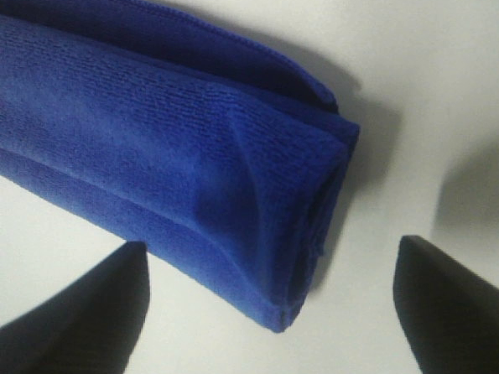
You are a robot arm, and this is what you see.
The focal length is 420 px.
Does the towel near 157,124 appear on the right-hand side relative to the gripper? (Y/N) N
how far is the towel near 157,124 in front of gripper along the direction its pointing approximately 19 mm
